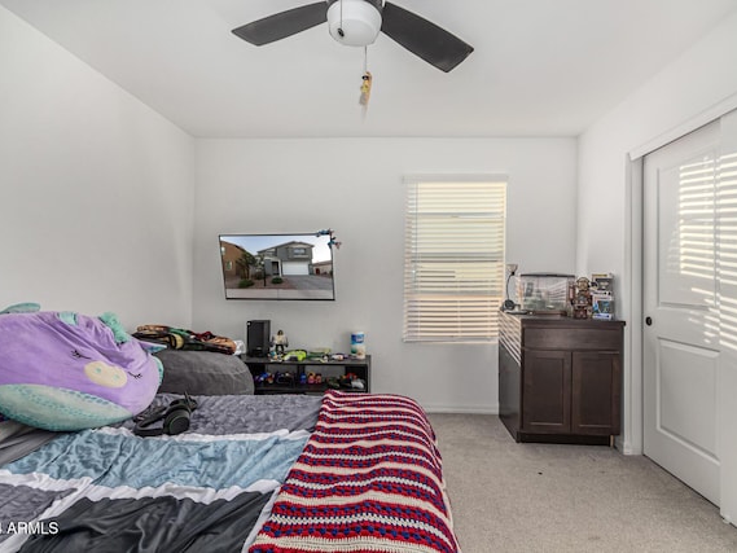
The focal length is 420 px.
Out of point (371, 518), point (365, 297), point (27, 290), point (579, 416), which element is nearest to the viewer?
point (371, 518)

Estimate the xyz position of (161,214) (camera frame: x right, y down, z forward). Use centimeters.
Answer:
(-174, -52, 362)

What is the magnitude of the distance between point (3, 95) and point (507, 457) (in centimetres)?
364

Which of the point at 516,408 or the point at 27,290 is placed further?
the point at 516,408

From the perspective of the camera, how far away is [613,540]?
201 centimetres

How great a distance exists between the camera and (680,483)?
2.57m

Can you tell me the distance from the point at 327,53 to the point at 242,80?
711mm

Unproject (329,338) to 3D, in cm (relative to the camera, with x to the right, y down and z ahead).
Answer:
(-37, 59, 406)

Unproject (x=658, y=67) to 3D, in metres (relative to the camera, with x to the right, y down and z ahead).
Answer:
(1.83, -1.31, 2.61)

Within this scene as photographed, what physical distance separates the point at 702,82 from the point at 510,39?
3.56 ft

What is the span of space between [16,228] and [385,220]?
8.82 feet

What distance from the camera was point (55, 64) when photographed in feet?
8.15

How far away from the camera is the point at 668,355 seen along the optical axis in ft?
8.90

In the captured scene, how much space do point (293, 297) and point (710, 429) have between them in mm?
3129

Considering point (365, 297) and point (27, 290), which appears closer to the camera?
point (27, 290)

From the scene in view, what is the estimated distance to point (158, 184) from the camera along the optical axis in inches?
140

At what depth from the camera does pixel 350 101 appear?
127 inches

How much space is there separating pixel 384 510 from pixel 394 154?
346 centimetres

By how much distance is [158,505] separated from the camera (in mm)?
1154

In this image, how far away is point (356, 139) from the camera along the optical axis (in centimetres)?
405

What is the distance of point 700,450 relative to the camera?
8.02ft

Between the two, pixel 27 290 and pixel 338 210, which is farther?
pixel 338 210

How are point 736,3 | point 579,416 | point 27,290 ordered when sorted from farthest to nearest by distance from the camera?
point 579,416 → point 27,290 → point 736,3
